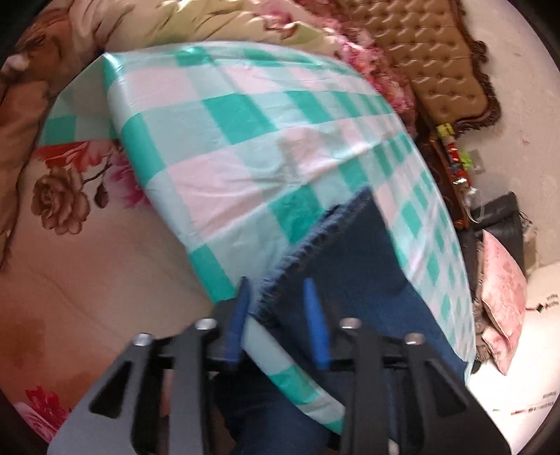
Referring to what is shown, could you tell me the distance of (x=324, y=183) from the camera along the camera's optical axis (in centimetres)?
20.6

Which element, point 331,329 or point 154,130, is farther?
point 154,130

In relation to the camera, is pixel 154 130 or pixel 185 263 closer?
pixel 154 130

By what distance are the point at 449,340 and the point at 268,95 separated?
0.567 m

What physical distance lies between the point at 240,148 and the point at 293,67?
7.85 inches

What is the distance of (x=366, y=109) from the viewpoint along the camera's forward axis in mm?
339

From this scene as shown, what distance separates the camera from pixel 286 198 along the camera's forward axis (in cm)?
17.2

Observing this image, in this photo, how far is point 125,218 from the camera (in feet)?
0.659

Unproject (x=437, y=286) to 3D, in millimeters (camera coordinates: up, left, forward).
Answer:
(-107, -305, 328)

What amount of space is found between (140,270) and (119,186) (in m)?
0.102

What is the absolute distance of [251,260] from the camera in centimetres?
14.4

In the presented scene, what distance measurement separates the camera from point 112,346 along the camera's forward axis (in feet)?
0.517

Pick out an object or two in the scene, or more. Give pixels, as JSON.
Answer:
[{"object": "tufted headboard", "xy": [441, 70]}, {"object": "floral bed cover", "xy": [70, 196]}, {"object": "pant leg", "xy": [315, 242]}]

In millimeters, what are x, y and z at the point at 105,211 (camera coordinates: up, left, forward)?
(22, 199, 189)

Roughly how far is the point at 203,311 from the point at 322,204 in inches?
6.95

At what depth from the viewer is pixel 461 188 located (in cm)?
92.9

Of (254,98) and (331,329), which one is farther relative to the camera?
(254,98)

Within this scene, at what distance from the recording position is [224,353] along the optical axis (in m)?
0.065
